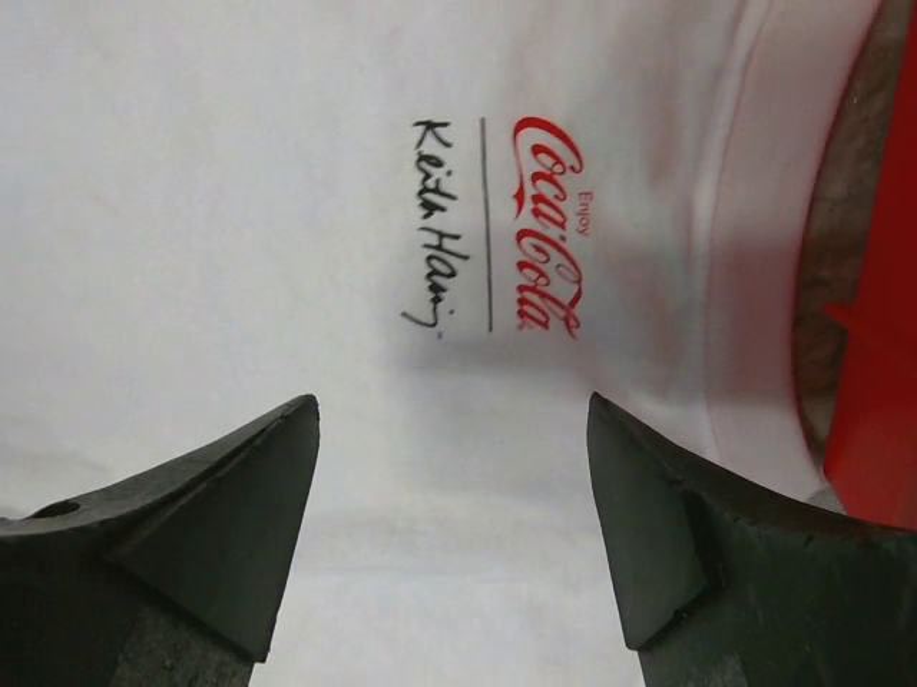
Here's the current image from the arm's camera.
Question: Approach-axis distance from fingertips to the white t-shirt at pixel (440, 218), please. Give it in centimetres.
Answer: The white t-shirt at pixel (440, 218) is 5.2 cm ahead.

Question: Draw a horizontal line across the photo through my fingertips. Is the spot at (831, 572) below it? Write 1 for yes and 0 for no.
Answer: 1.

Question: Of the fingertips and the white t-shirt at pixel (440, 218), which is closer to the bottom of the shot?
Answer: The fingertips are closer to the bottom edge than the white t-shirt at pixel (440, 218).

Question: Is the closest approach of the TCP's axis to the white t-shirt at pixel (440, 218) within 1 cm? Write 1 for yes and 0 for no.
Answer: 0

